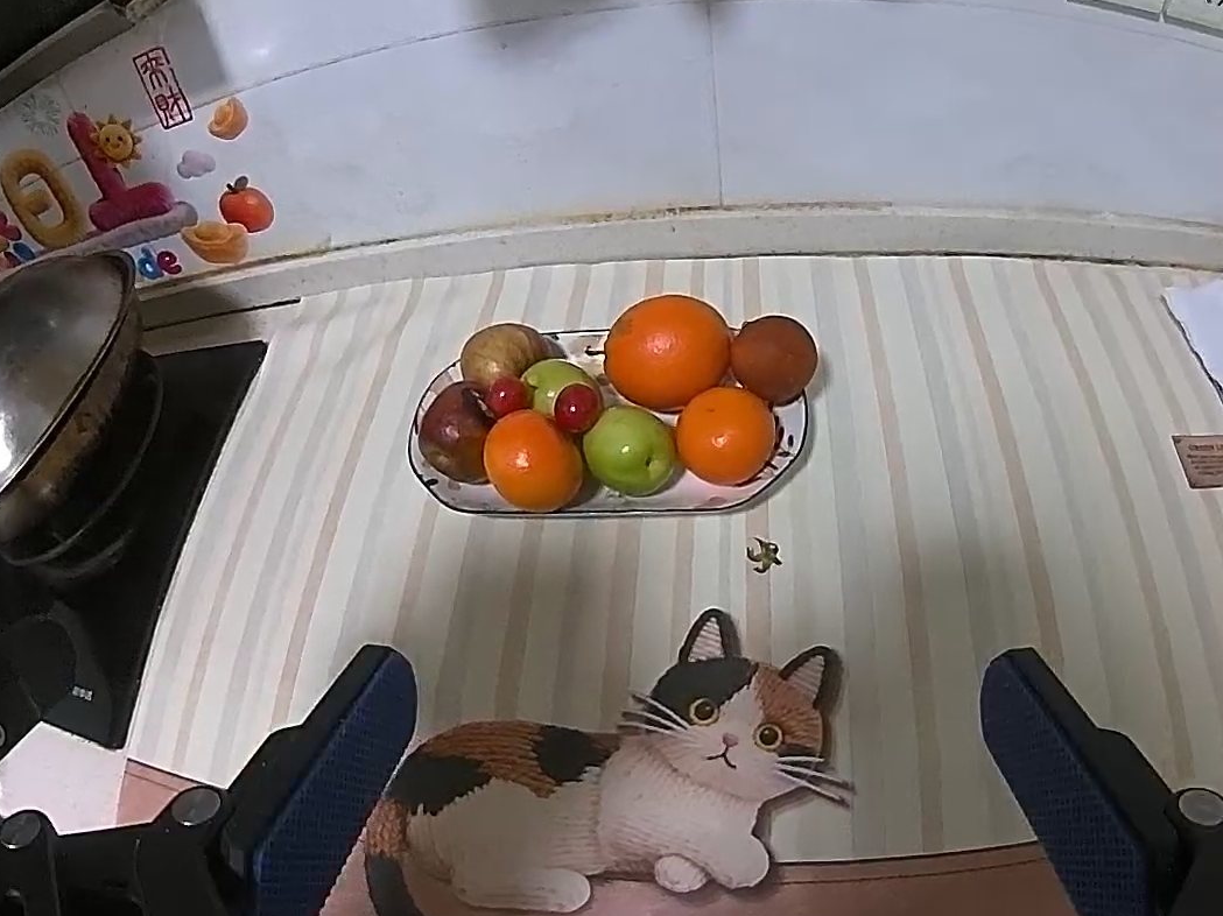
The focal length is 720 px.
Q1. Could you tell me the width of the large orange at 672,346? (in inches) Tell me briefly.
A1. The large orange at 672,346 is roughly 3.2 inches across.

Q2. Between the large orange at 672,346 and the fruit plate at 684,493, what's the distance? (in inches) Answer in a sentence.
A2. Taking depth into account, the large orange at 672,346 and the fruit plate at 684,493 are 3.7 inches apart.

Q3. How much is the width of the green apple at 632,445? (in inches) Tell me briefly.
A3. The green apple at 632,445 measures 2.2 inches across.

